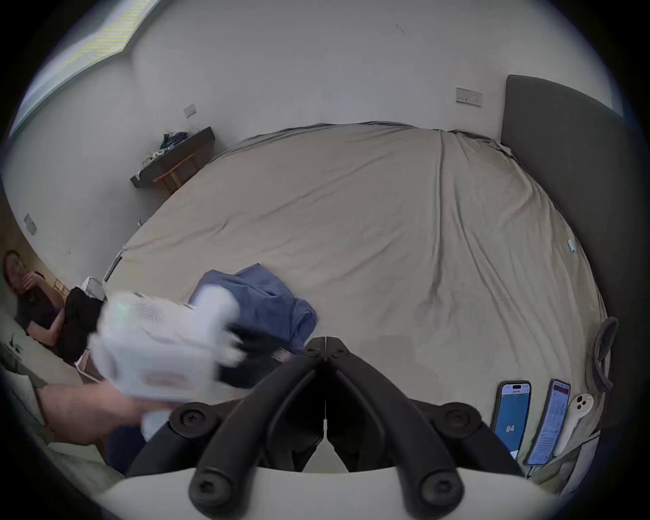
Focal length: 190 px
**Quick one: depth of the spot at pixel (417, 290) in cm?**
30.1

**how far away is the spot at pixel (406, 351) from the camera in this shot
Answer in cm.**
24.7

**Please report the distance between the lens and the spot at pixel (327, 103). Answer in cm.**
97.5

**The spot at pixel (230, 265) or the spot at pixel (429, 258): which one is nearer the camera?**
spot at pixel (429, 258)

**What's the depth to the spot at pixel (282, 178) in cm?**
64.3

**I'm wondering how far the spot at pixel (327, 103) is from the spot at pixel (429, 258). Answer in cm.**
121.5

